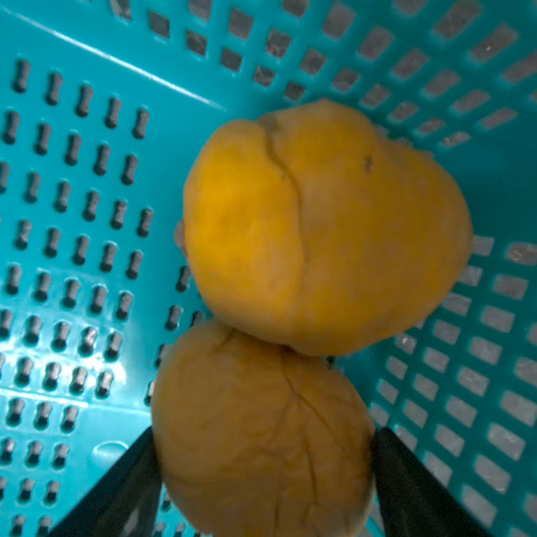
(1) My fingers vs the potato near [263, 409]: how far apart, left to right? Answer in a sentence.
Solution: Compared with the fingertips, the potato near [263, 409] sits off to the side by 0.003 metres to the left.
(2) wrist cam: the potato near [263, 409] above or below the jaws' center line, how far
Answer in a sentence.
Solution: To bring the jaws onto the potato near [263, 409] vertically in the wrist view, the gripper should travel 0.022 metres up.
